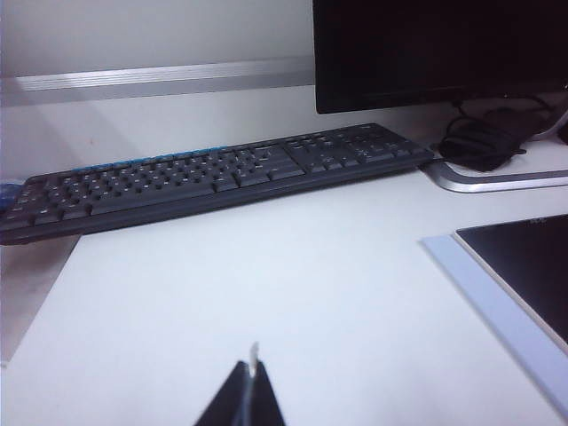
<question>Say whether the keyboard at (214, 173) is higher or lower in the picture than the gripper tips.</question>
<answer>higher</answer>
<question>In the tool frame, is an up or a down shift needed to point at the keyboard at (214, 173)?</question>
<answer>down</answer>
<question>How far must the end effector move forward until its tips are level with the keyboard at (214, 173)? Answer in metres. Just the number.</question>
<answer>0.323</answer>
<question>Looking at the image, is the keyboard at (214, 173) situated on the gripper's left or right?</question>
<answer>left</answer>
